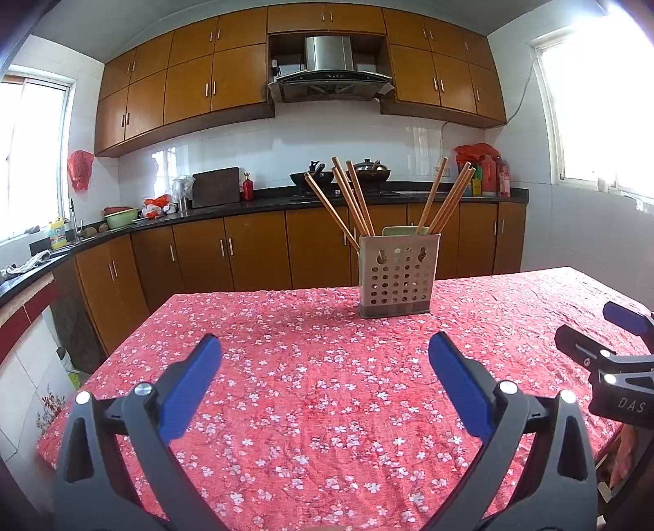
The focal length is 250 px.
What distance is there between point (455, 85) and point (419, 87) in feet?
1.210

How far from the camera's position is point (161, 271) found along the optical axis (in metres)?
1.492

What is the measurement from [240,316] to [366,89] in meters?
1.861

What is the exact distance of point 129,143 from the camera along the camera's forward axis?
1431mm

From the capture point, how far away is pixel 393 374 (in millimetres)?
285

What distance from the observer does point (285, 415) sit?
9.12 inches

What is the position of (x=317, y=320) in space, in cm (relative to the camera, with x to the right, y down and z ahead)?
(-1.4, 9.3, 42.9)

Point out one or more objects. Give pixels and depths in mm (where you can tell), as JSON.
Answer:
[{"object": "beige perforated utensil holder", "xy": [396, 275], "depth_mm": 402}, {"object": "dark kitchen counter", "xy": [265, 201]}, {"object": "red floral tablecloth", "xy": [327, 408], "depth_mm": 241}]

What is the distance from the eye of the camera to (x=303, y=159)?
1905 millimetres

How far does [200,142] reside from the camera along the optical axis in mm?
1777

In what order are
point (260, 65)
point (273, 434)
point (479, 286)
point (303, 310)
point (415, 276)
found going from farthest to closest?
point (260, 65) > point (479, 286) > point (303, 310) > point (415, 276) > point (273, 434)

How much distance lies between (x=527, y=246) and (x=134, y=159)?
12.030ft

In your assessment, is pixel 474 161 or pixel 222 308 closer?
pixel 222 308

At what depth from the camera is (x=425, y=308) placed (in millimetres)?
426

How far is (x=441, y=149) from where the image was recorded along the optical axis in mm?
1956

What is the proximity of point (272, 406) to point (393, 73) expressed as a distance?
2048 mm

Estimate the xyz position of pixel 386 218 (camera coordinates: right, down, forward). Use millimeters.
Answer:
(376, -304, 1527)
